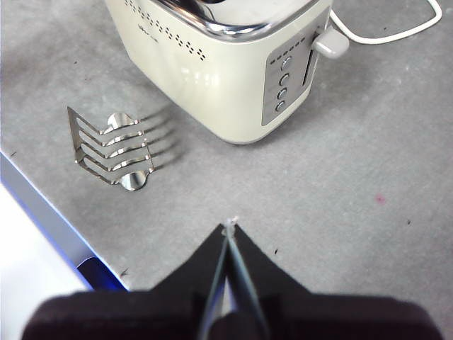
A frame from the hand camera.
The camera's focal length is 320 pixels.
- Hey, is the toaster within 24 centimetres of your fingertips right now? Yes or no?
- yes
- Please say distance from gripper finger tip until the button at x=285, y=78. (Unit: centimeters) Round it.
- 22 centimetres
